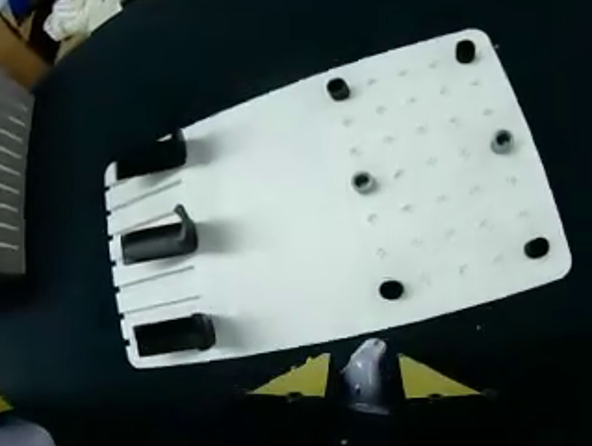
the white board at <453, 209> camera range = 0.20 m.
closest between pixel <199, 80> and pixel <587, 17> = Pixel <587, 17>.
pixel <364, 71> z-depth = 0.23 m.
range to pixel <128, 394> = 0.27 m.
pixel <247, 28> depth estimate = 0.27 m.
